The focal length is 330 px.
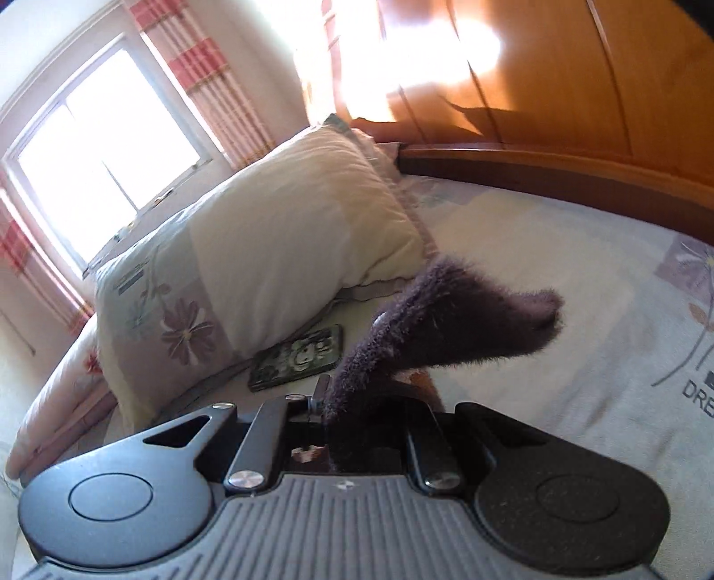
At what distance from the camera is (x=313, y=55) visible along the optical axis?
1.00 meters

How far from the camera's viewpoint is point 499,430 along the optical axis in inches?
2.79

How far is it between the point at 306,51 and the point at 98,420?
1.51 metres

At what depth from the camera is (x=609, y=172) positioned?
0.29m

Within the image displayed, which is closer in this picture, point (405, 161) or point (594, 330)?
point (594, 330)

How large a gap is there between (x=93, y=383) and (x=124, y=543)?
3.002 feet

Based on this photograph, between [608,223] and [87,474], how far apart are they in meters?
0.49

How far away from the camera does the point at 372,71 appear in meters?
0.69

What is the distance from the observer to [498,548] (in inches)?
1.47

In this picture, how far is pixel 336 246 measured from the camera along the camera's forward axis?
1.460 feet

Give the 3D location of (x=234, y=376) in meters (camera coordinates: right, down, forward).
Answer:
(-0.185, 0.116, 0.525)

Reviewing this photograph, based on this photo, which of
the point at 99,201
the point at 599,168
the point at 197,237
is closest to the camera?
the point at 599,168

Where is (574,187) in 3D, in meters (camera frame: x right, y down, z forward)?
(0.325, -0.169, 0.365)

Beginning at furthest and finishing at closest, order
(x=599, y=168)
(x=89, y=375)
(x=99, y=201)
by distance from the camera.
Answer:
(x=99, y=201)
(x=89, y=375)
(x=599, y=168)

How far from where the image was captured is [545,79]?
0.30m

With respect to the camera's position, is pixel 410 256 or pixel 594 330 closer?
pixel 594 330

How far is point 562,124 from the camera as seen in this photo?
32.7 centimetres

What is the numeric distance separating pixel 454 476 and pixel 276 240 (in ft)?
1.42

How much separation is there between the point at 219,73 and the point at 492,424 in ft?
8.05

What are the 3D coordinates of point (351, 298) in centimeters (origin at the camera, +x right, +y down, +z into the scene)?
(1.0, -1.2, 49.4)

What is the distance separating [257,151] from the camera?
202.7 centimetres

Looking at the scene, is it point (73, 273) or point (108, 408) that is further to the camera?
point (73, 273)

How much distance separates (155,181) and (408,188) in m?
2.14
